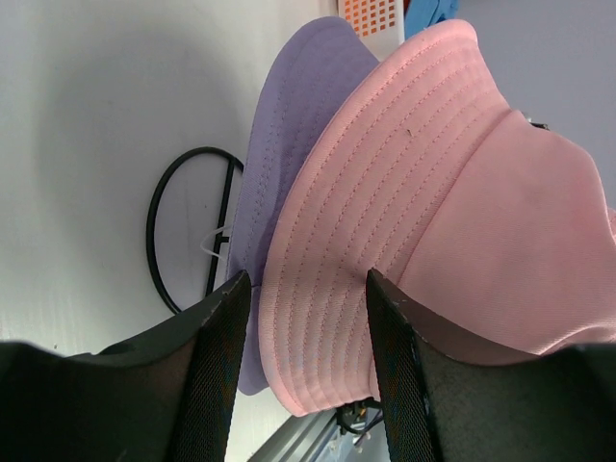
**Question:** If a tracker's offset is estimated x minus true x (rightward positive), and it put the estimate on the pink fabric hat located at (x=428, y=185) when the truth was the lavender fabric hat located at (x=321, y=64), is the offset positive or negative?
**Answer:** positive

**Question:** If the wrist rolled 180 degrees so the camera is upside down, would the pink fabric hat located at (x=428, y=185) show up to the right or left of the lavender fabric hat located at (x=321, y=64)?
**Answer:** left

